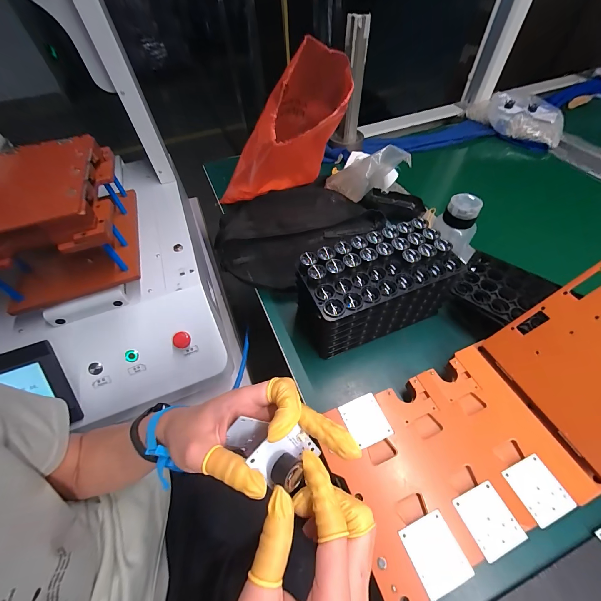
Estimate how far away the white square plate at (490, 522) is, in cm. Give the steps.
Edges: (470, 489), (508, 552)
Physical size ~ 6.8 cm
Size in the image = sqrt((508 - 470)**2 + (552 - 489)**2) = 74 px
Focal length ~ 280 px
Distance = focal length * physical size / size in the image = 280 * 6.8 / 74 = 25.7 cm
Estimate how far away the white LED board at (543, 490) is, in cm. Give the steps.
Edges: (519, 461), (560, 518)
Physical size ~ 6.7 cm
Size in the image = sqrt((560 - 519)**2 + (518 - 461)**2) = 70 px
Distance = focal length * physical size / size in the image = 280 * 6.7 / 70 = 26.8 cm
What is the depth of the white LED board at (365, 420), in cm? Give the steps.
Edges: (353, 399), (377, 443)
Physical size ~ 5.5 cm
Size in the image = sqrt((377 - 353)**2 + (443 - 399)**2) = 50 px
Distance = focal length * physical size / size in the image = 280 * 5.5 / 50 = 30.8 cm
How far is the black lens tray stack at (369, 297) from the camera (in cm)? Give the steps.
Edges: (300, 320), (459, 258)
Physical size ~ 23.3 cm
Size in the image = sqrt((459 - 300)**2 + (320 - 258)**2) = 171 px
Distance = focal length * physical size / size in the image = 280 * 23.3 / 171 = 38.2 cm
